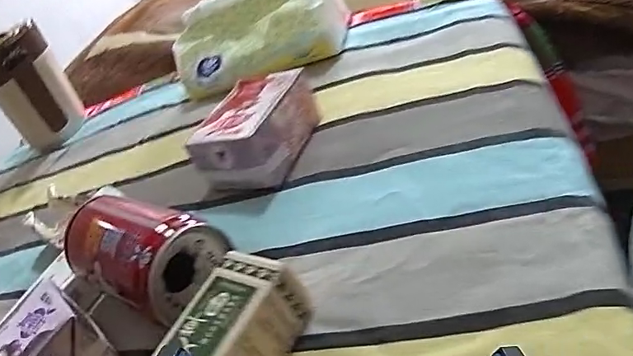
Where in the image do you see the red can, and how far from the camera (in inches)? (138,251), 7.8 inches
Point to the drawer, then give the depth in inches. Not in this picture
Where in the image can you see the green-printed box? (241,342)
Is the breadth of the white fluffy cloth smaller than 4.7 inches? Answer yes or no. Can't see any white fluffy cloth
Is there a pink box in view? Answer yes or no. Yes
